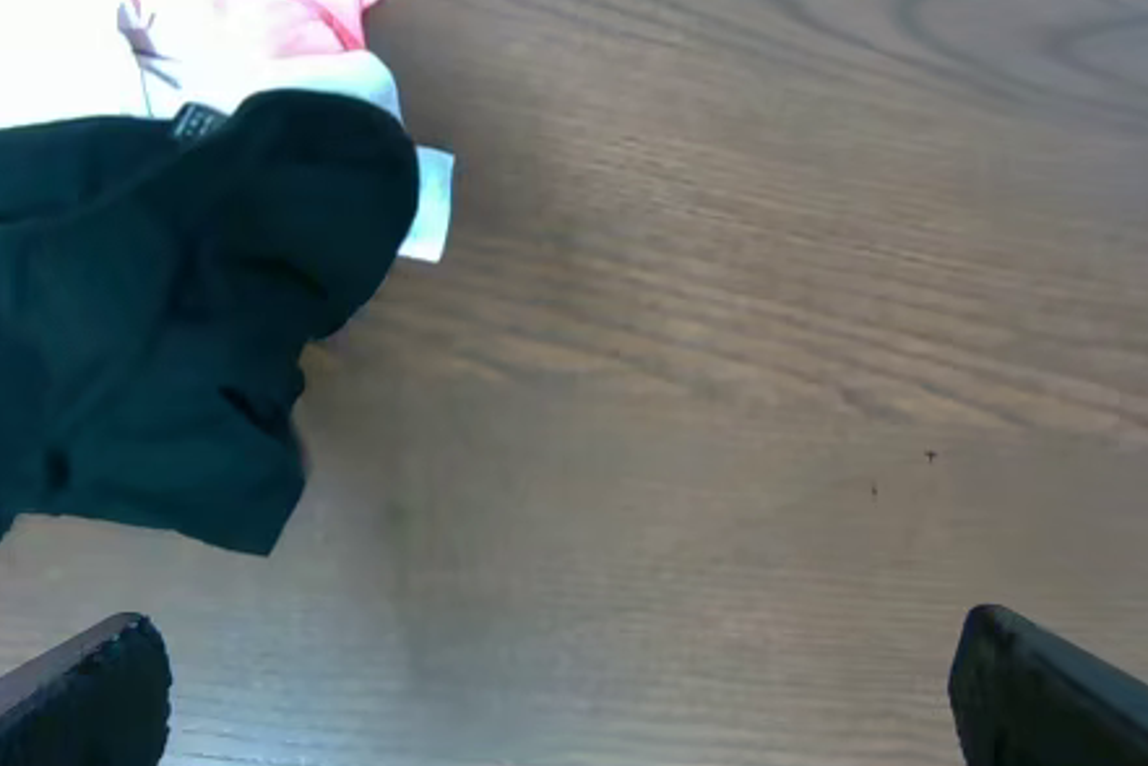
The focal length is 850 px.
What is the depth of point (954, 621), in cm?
40.1
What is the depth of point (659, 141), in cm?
43.5
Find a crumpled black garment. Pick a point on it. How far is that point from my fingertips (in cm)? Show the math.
Where the fingertips would meet: at (533, 652), depth ≈ 9.5 cm
Crumpled black garment: at (19, 329), depth ≈ 29.5 cm
Forward = object depth − fingertip depth = 29.5 − 9.5 = 20.0 cm
Right of the fingertips ≈ -18.3 cm
Down from the fingertips ≈ -4.2 cm
Total distance = √(forward² + right² + down²) = √(20.0² + (-18.3)² + (-4.2)²) = 27.4 cm
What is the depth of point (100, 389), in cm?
30.5
